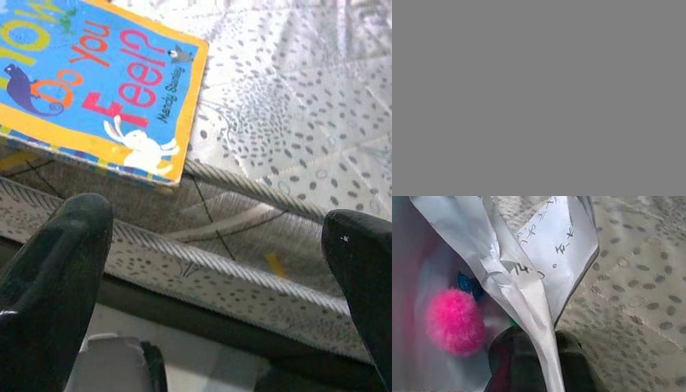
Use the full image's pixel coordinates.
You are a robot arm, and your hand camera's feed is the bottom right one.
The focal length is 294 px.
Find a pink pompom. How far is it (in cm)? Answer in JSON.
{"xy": [454, 321], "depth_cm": 9.8}
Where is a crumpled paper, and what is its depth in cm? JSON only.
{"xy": [500, 253], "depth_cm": 8.4}
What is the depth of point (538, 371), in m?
0.066
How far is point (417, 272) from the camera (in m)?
0.091
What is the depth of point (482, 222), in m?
0.084
